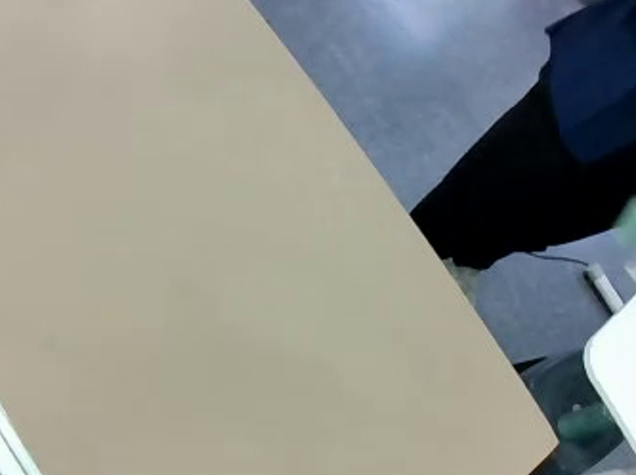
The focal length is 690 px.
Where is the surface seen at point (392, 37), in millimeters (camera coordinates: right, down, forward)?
(271, -732, 2444)

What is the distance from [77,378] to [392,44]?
1974mm

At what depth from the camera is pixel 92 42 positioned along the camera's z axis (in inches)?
36.29

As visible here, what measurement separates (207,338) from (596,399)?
114.0cm

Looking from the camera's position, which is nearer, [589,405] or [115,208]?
[115,208]

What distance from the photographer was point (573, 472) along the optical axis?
57.49 inches

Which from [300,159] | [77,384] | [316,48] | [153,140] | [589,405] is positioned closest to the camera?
[77,384]

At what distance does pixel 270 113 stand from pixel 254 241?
8.05 inches

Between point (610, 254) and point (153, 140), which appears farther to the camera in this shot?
point (610, 254)

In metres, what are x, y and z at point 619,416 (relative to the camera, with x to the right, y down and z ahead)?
(0.477, 0.268, 0.990)

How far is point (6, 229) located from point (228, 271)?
0.908ft

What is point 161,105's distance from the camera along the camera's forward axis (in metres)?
0.91

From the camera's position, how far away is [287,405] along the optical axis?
80.1 centimetres

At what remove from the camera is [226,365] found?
796 mm

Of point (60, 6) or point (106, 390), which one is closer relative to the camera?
point (106, 390)

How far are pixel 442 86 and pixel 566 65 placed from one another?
131.4 cm

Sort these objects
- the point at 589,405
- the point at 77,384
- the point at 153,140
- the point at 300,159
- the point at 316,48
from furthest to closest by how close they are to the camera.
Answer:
the point at 316,48
the point at 589,405
the point at 300,159
the point at 153,140
the point at 77,384

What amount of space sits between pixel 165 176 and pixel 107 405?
0.996 feet

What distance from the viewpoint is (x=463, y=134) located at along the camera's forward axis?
2.36 metres

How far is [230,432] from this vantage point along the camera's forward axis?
76.4 cm

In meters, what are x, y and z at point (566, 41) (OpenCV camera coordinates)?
(0.433, -0.354, 1.137)

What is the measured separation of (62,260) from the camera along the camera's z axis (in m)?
0.78

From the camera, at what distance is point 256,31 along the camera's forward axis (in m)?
1.03
